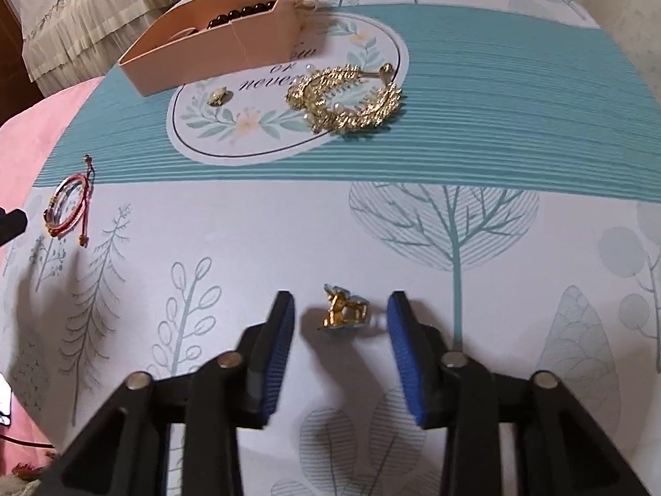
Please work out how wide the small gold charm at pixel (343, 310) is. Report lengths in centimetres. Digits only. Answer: 1.5
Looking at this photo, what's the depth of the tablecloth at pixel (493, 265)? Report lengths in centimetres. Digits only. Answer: 13.0
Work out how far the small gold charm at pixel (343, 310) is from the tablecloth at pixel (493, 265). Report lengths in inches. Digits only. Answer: 2.8
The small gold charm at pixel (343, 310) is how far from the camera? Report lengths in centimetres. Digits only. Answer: 11.8
